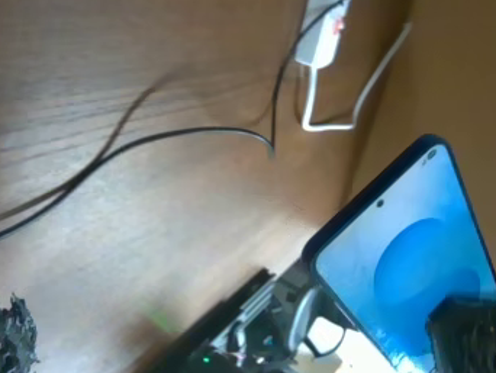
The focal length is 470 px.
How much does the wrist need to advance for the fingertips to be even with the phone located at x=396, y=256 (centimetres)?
Approx. 9.8 cm
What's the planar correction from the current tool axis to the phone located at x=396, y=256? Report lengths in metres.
Right by 0.060 m, down by 0.049 m
